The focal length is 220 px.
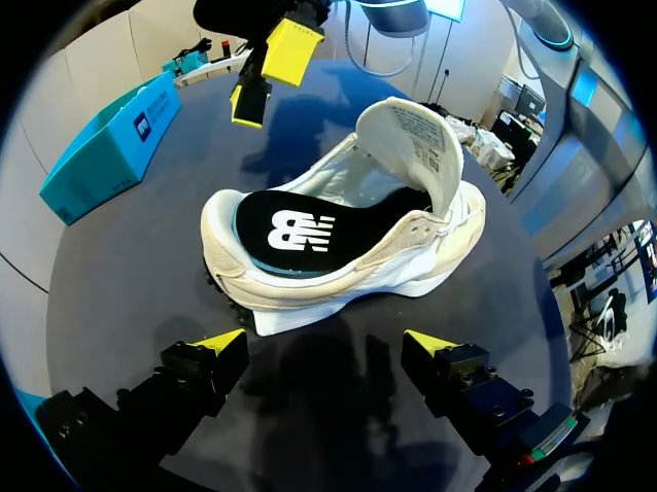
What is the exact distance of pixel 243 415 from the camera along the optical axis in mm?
139

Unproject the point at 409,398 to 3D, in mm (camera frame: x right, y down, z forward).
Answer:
(75, 140, 154)

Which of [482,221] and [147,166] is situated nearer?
[482,221]

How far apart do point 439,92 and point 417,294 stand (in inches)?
98.68

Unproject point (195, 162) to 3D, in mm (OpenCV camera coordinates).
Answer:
(-222, -142, 296)

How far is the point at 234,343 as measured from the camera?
83mm

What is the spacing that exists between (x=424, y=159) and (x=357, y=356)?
0.164 metres

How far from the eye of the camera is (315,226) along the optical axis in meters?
0.144

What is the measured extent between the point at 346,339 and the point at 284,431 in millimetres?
106

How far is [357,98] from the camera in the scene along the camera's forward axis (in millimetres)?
431

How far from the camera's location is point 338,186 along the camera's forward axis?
0.164 m

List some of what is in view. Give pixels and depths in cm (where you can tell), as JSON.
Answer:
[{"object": "dark insole", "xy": [292, 231], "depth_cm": 13.4}, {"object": "tongue", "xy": [406, 143], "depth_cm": 11.6}, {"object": "shoe", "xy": [349, 257]}]

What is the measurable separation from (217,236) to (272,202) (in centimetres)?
4.7

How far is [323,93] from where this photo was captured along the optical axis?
17.29 inches

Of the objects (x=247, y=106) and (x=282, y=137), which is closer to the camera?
(x=247, y=106)

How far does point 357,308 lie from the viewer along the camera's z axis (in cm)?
19.7

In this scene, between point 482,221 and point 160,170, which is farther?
point 160,170

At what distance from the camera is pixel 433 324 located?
19.0 centimetres
